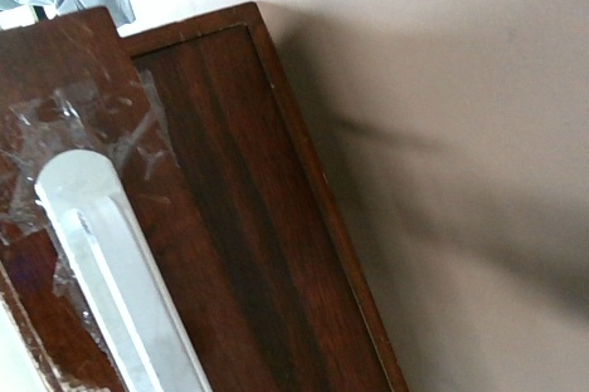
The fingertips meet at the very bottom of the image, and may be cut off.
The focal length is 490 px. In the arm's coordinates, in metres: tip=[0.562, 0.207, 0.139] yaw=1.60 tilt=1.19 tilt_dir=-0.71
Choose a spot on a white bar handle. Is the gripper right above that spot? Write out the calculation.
White bar handle: at (135, 338)
Going straight down, the gripper lands at: (508, 208)
Error right in the picture: about -0.046 m
Error up in the picture: about -0.034 m
Picture right, in the arm's axes = (cos(yaw), sin(yaw)) = (cos(1.60), sin(1.60)) = (-0.029, 1.000)
Picture up, in the arm's axes = (-sin(yaw), cos(yaw)) = (-1.000, -0.029)
Move = error right * picture right + error up * picture up = -0.046 * (-0.029, 1.000) + (-0.034) * (-1.000, -0.029) = (0.035, -0.045) m
Target = tip + move = (0.562, 0.207) + (0.035, -0.045) = (0.597, 0.162) m
Distance to move = sqrt(0.035^2 + (-0.045)^2) = 0.057 m
Lined up (within 0.02 m)? 0.057 >= 0.02, so no
